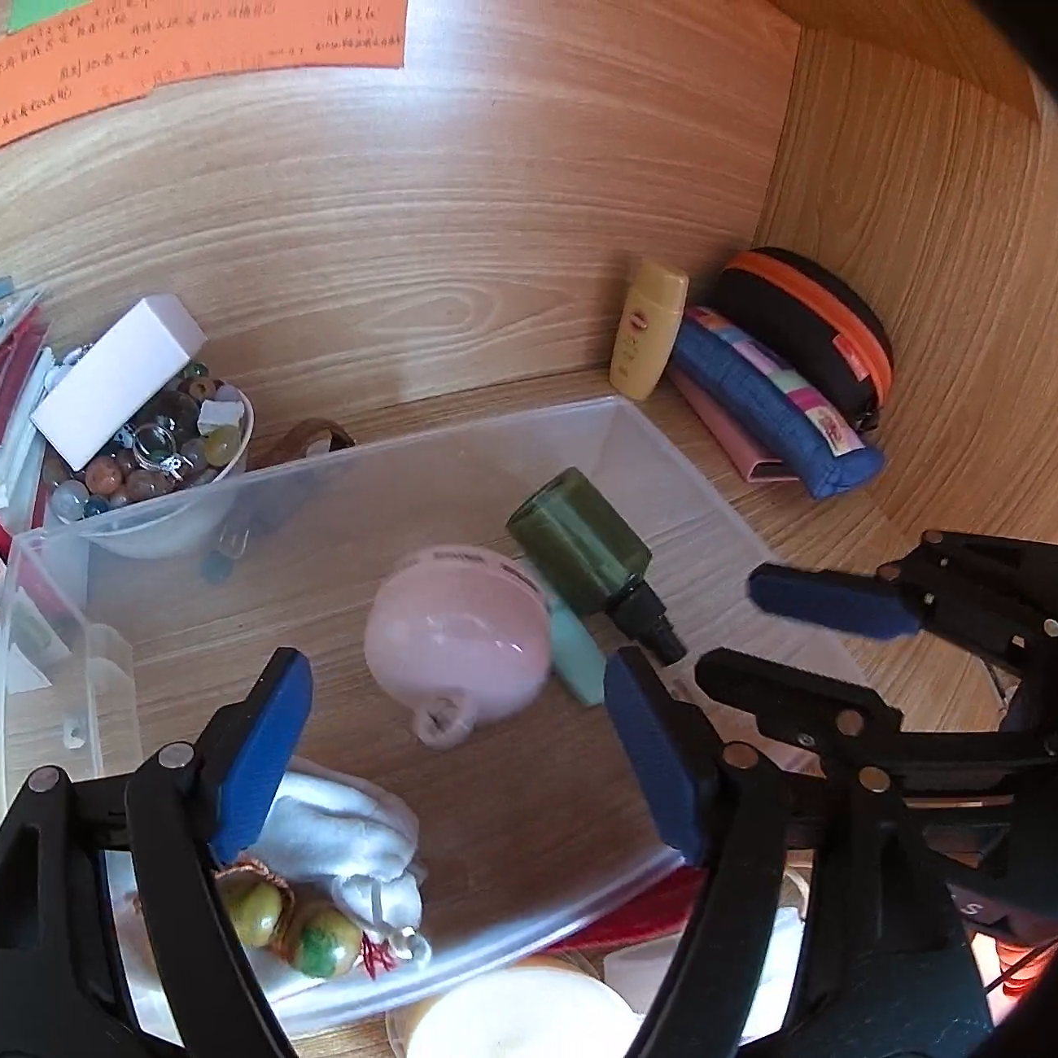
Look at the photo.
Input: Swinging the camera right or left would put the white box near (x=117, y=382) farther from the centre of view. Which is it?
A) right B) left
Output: A
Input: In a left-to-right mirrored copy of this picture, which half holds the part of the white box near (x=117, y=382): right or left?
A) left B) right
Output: B
